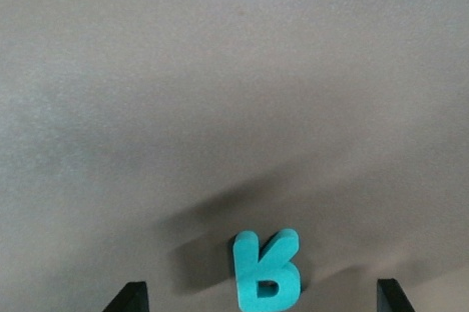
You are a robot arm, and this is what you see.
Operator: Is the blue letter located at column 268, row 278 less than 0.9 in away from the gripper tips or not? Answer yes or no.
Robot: Yes.
